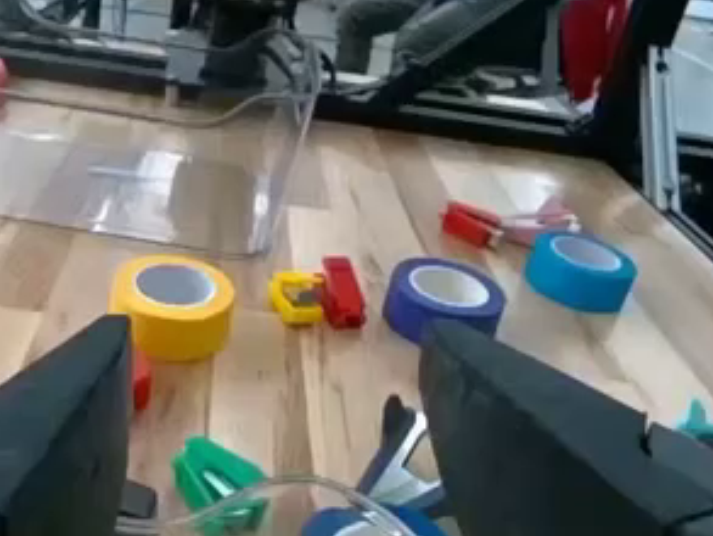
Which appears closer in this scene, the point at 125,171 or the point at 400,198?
the point at 125,171

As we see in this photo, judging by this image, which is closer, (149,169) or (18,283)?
(18,283)

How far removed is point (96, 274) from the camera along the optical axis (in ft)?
1.307

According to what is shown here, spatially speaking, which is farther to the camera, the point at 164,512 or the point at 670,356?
the point at 670,356

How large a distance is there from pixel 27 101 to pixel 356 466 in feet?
1.363

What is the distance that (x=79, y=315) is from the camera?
364 mm

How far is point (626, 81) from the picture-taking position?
0.757 metres

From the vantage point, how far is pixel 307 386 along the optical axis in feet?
1.193

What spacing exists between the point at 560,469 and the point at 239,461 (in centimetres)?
23.6

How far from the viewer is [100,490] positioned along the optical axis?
84 mm

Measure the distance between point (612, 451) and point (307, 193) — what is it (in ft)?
1.569

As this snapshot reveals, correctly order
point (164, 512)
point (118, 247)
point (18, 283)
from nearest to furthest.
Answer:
1. point (164, 512)
2. point (18, 283)
3. point (118, 247)

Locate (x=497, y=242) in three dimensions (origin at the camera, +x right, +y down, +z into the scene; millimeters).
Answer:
(88, -17, 534)

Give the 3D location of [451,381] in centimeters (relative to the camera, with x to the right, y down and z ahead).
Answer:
(1.1, 1.4, 10.0)

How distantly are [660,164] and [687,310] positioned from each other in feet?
0.665

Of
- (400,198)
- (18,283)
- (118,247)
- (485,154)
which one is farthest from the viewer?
(485,154)

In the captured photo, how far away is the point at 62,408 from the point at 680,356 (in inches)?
17.48

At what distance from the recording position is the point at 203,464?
0.962 ft

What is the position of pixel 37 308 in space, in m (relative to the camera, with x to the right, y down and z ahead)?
(-0.154, 0.020, 0.362)

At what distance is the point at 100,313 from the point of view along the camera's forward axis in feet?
1.215

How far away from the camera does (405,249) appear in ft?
1.652

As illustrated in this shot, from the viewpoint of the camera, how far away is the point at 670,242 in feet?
2.008

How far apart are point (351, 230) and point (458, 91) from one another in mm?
359
